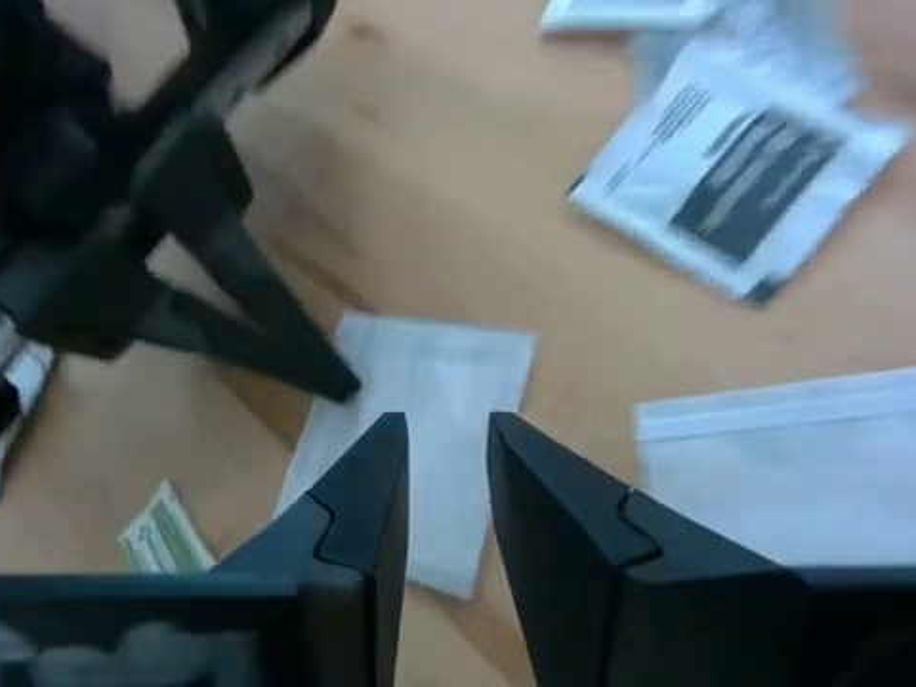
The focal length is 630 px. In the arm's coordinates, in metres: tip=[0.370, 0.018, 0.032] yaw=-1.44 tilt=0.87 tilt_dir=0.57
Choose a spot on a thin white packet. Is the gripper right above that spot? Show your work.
Thin white packet: pixel (783, 35)
Where the gripper would land: (532, 487)
Gap right in the picture ≈ 0.075 m
Gap up in the picture ≈ 0.107 m
Picture right, in the arm's axes = (cos(yaw), sin(yaw)) = (cos(-1.44), sin(-1.44)) = (0.130, -0.991)
Picture up, in the arm's axes = (-sin(yaw), cos(yaw)) = (0.991, 0.130)
Move = gap right × picture right + gap up × picture up = 0.075 × (0.130, -0.991) + 0.107 × (0.991, 0.130) = (0.116, -0.060) m
Goal = tip + move = (0.370, 0.018) + (0.116, -0.060) = (0.486, -0.042) m
Length of the move = √(0.116² + (-0.060)²) = 0.131 m
Lined up (within 0.02 m)? 0.131 ≥ 0.02, so no
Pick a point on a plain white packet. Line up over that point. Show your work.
Plain white packet: pixel (844, 470)
Where the gripper would land: (532, 487)
Gap right in the picture ≈ 0.062 m
Gap up in the picture ≈ -0.001 m
Picture right, in the arm's axes = (cos(yaw), sin(yaw)) = (cos(-1.44), sin(-1.44)) = (0.130, -0.991)
Picture up, in the arm's axes = (-sin(yaw), cos(yaw)) = (0.991, 0.130)
Move = gap right × picture right + gap up × picture up = 0.062 × (0.130, -0.991) + (-0.001) × (0.991, 0.130) = (0.007, -0.062) m
Goal = tip + move = (0.370, 0.018) + (0.007, -0.062) = (0.377, -0.044) m
Length of the move = √(0.007² + (-0.062)²) = 0.062 m
Lined up to begin with (within 0.02 m)? 0.062 ≥ 0.02, so no
